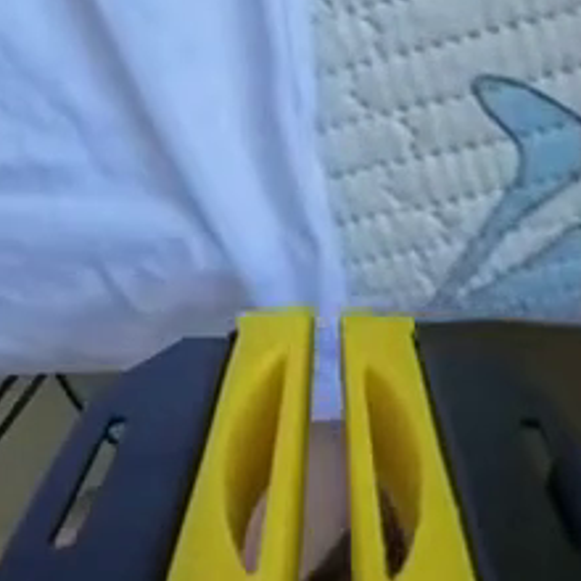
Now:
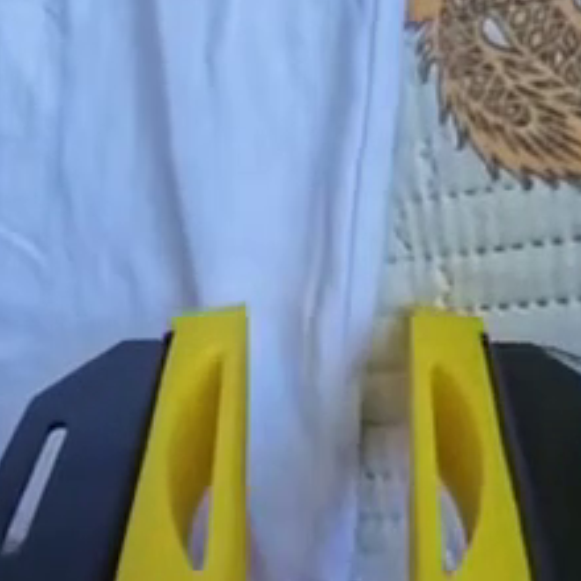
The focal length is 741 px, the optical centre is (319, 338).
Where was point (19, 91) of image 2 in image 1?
out of view
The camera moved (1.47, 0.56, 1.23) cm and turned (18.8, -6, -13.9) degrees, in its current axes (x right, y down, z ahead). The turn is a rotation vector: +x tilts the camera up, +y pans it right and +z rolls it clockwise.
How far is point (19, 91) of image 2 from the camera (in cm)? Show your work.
In image 1: out of view, so can't triangulate
Depth by eye ≈ 22.6 cm
